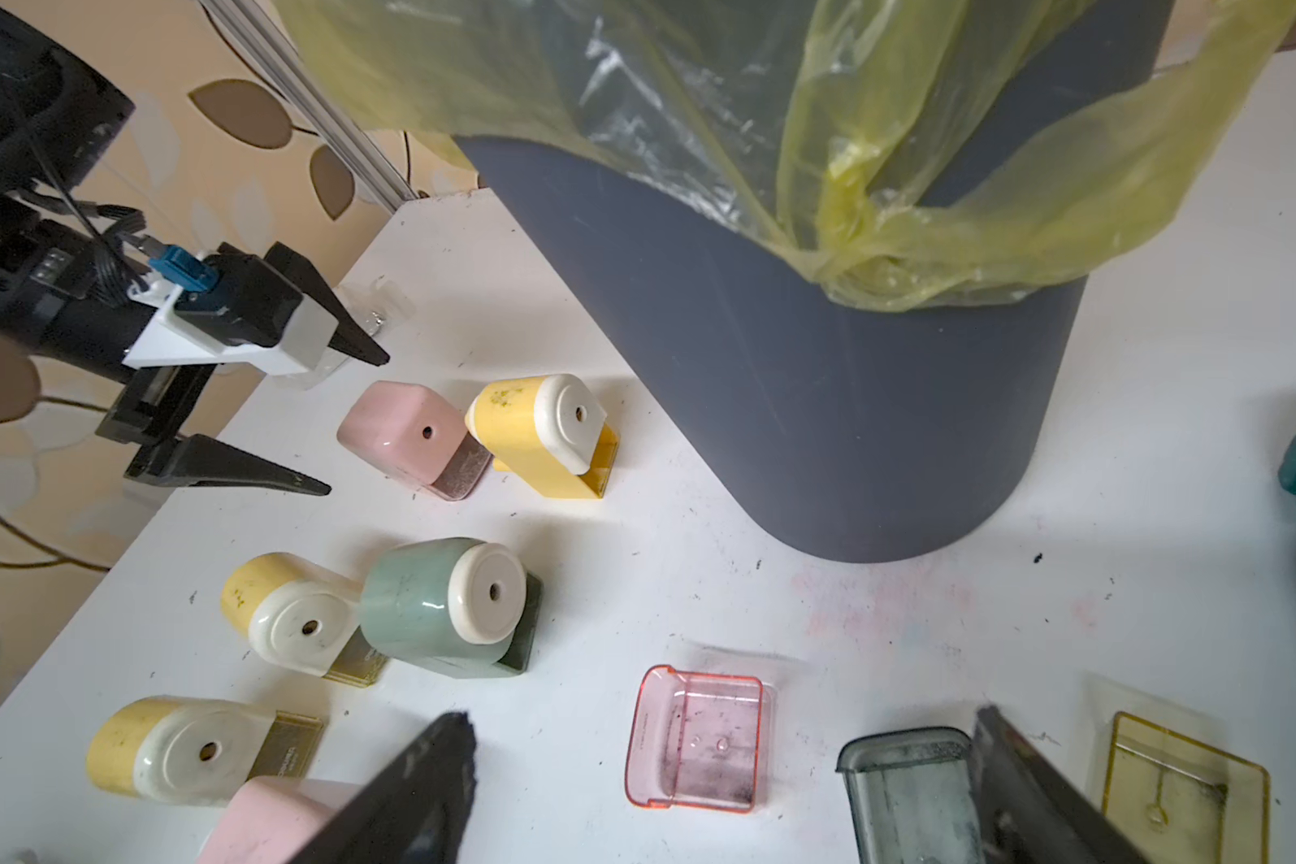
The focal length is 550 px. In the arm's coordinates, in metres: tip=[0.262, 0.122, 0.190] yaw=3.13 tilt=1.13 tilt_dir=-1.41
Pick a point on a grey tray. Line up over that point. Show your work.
Grey tray: pixel (908, 825)
Going straight down, the gripper lands at: (866, 827)
Error right in the image ≈ 0.018 m
Error up in the image ≈ 0.001 m
Image right, in the arm's axes = (cos(yaw), sin(yaw)) = (cos(3.13), sin(3.13)) = (-1.000, 0.012)
Image up, in the arm's axes = (-sin(yaw), cos(yaw)) = (-0.012, -1.000)
Move = error right · image right + error up · image up = 0.018 · (-1.000, 0.012) + 0.001 · (-0.012, -1.000) = (-0.018, -0.001) m
New position = tip + move = (0.262, 0.122) + (-0.018, -0.001) = (0.244, 0.121) m
Distance to move = √((-0.018)² + (-0.001)²) = 0.018 m
Lined up before the move (within 0.02 m)? 0.018 < 0.02, so yes
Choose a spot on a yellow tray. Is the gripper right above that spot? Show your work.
Yellow tray: pixel (1185, 798)
Going straight down, the gripper lands at: (866, 827)
Error right in the image ≈ 0.121 m
Error up in the image ≈ 0.007 m
Image right, in the arm's axes = (cos(yaw), sin(yaw)) = (cos(3.13), sin(3.13)) = (-1.000, 0.012)
Image up, in the arm's axes = (-sin(yaw), cos(yaw)) = (-0.012, -1.000)
Move = error right · image right + error up · image up = 0.121 · (-1.000, 0.012) + 0.007 · (-0.012, -1.000) = (-0.121, -0.006) m
New position = tip + move = (0.262, 0.122) + (-0.121, -0.006) = (0.141, 0.116) m
Distance to move = √((-0.121)² + (-0.006)²) = 0.121 m
Lined up (within 0.02 m)? 0.121 ≥ 0.02, so no
